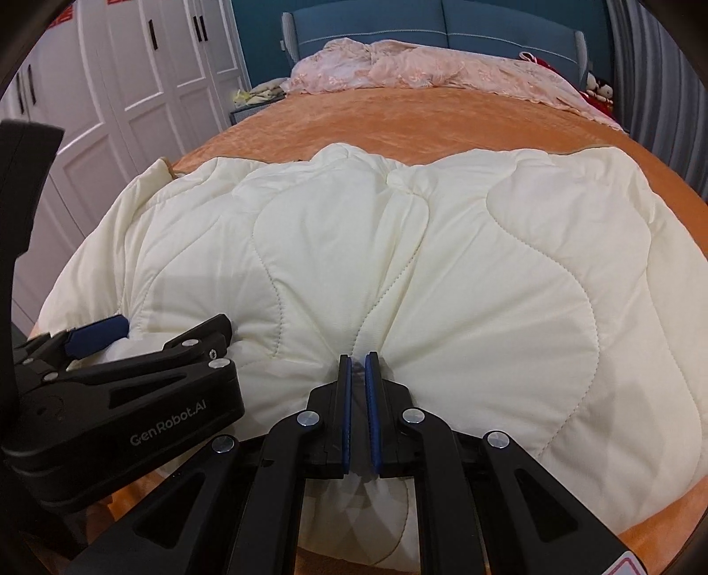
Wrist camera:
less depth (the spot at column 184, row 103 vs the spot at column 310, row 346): the spot at column 310, row 346
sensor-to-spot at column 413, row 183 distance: 15 cm
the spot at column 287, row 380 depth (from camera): 11 cm
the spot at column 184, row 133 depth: 109 cm
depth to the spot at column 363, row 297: 12 cm
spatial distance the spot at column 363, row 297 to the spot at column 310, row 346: 3 cm
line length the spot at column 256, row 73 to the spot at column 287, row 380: 219 cm
